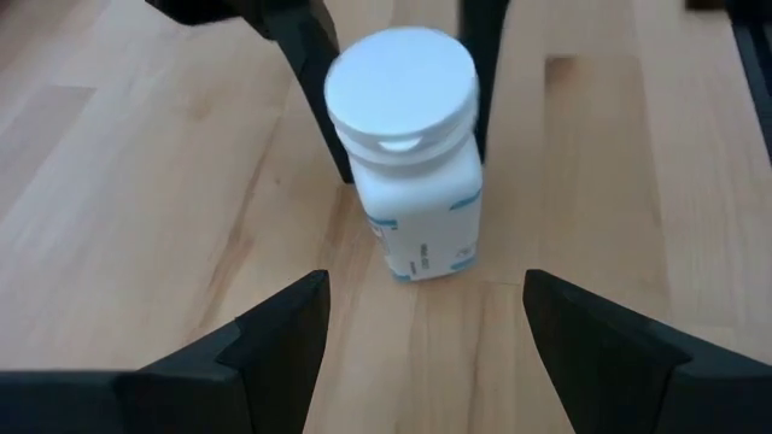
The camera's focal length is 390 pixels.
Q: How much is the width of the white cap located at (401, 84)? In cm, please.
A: Roughly 3.7 cm.
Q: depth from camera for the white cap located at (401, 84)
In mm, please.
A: Roughly 98 mm.
